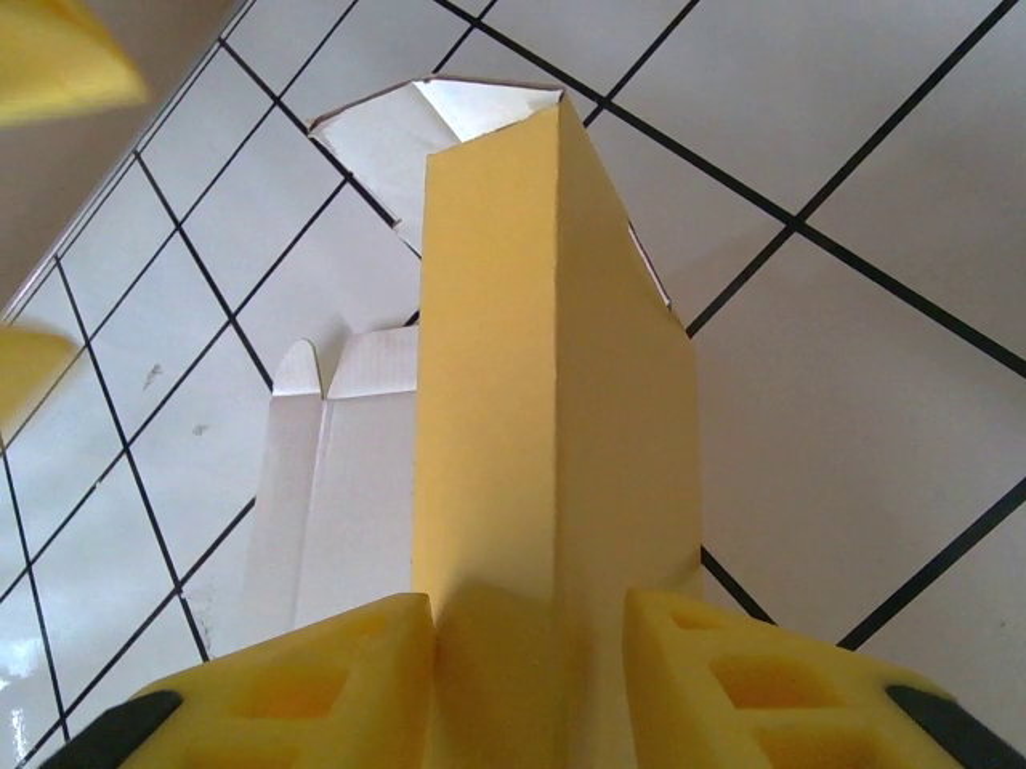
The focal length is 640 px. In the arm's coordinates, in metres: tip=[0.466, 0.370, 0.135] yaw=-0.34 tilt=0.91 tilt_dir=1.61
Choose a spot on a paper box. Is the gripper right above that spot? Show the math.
Paper box: pixel (557, 431)
Where the gripper would land: (526, 624)
Offset right in the image ≈ 0.010 m
Offset up in the image ≈ 0.026 m
Image right, in the arm's axes = (cos(yaw), sin(yaw)) = (cos(-0.34), sin(-0.34)) = (0.943, -0.333)
Image up, in the arm's axes = (-sin(yaw), cos(yaw)) = (0.333, 0.943)
Move = offset right × image right + offset up × image up = 0.010 × (0.943, -0.333) + 0.026 × (0.333, 0.943) = (0.018, 0.021) m
Goal = tip + move = (0.466, 0.370) + (0.018, 0.021) = (0.484, 0.391) m
Length of the move = √(0.018² + 0.021²) = 0.028 m
Lined up (within 0.02 m)? 0.028 ≥ 0.02, so no
